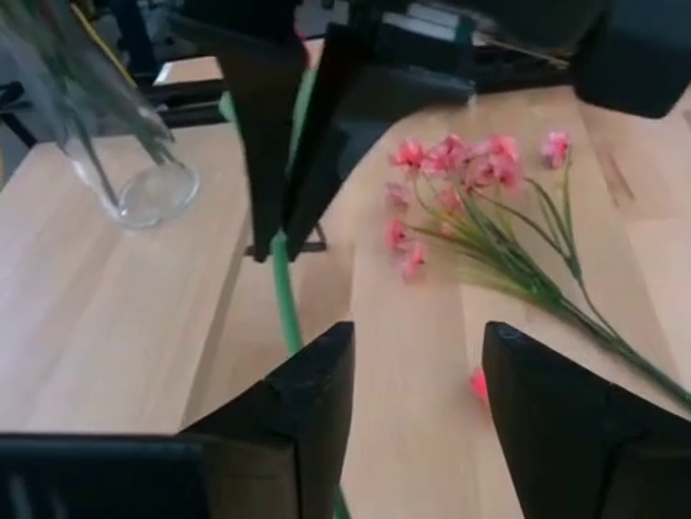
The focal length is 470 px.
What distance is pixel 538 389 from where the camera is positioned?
75mm

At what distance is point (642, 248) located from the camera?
37.6cm

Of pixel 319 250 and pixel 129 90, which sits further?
pixel 319 250

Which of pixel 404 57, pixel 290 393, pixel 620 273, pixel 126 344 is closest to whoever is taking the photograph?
pixel 290 393

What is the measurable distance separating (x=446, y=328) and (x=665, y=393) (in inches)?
6.05

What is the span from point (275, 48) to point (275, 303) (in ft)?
1.069

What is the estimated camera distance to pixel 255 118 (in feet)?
0.381

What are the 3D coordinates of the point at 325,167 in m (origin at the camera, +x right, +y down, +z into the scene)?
(-0.006, -0.027, 0.138)

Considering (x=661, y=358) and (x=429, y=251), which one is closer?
(x=661, y=358)

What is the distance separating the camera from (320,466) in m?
0.074

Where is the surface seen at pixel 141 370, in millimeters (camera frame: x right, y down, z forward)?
(-96, 52, 224)

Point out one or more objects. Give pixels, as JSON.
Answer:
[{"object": "stem", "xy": [281, 295]}]

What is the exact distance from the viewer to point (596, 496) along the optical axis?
0.195ft

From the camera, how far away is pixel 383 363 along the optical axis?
1.182 ft

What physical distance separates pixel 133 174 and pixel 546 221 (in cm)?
33.1

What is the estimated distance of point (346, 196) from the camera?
1.572 ft

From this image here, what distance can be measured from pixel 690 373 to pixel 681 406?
2.7 centimetres

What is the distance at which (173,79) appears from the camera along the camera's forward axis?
2.061 feet
